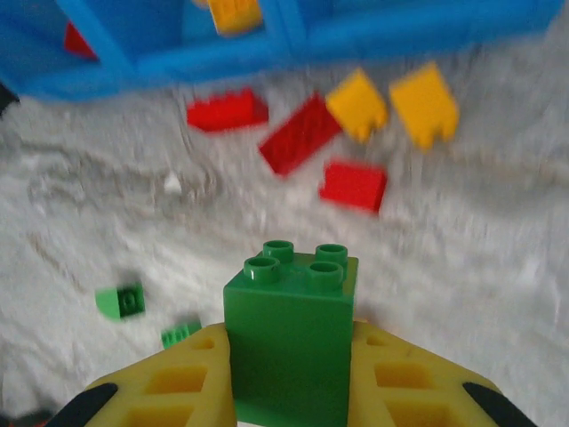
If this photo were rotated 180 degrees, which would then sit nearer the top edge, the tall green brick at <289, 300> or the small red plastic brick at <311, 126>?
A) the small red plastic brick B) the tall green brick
B) the tall green brick
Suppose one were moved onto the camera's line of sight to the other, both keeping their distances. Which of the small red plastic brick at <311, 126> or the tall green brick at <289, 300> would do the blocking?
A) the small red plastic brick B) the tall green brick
B) the tall green brick
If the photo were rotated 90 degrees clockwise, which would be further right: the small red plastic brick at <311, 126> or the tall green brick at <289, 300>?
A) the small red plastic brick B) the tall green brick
A) the small red plastic brick
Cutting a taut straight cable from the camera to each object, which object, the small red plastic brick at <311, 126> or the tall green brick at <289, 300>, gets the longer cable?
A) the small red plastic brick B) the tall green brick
A) the small red plastic brick
